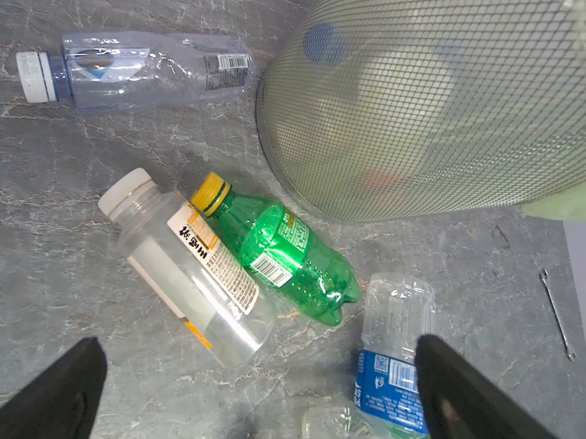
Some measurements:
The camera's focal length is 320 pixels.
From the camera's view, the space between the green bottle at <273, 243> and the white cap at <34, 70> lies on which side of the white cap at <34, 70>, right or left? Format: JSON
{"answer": "right"}
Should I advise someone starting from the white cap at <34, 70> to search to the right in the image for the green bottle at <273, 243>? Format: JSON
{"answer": "yes"}
